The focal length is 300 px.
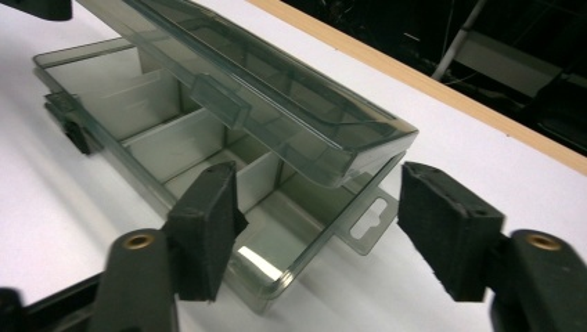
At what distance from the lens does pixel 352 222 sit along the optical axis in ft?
0.466

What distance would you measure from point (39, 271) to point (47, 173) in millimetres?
62

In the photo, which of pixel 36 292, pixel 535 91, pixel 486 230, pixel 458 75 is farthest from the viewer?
pixel 458 75

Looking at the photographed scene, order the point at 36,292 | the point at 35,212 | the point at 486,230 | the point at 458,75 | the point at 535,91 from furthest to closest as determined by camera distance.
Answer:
the point at 458,75 > the point at 535,91 > the point at 35,212 > the point at 36,292 > the point at 486,230

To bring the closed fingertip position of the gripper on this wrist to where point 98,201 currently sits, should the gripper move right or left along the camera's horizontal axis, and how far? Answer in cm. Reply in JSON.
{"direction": "left", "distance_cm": 11.7}

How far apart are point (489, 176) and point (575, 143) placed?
83.4 cm

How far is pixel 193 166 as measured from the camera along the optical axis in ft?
0.637

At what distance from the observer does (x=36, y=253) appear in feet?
0.468

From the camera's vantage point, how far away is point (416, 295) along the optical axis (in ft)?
0.536

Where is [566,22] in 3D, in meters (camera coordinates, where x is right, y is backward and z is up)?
(1.139, -1.247, 0.593)

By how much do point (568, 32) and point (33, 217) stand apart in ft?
5.890

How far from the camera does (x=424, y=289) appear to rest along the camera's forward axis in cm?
16.6

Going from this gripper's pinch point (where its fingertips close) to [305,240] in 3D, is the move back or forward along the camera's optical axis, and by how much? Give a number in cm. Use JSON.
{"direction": "forward", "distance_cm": 6.1}

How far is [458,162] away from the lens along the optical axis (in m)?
0.247

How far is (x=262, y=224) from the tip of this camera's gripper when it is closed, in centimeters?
7.3

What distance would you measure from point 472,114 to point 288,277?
342 mm

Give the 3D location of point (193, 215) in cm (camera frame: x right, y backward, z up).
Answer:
(-2.2, -6.5, -1.1)

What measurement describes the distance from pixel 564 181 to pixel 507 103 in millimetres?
1840

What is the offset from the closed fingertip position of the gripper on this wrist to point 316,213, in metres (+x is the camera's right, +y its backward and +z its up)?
(0.005, -0.070, -0.023)

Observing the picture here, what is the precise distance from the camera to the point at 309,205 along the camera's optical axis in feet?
0.603

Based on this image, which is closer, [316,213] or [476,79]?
[316,213]

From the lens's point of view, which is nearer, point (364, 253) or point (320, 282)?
point (364, 253)

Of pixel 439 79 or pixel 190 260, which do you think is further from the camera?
pixel 439 79

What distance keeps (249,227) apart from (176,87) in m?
0.112

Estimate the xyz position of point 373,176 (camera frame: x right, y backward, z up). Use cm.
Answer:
(4.3, -16.3, -0.6)

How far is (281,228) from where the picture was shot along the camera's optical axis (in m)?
0.175

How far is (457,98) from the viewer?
1.234ft
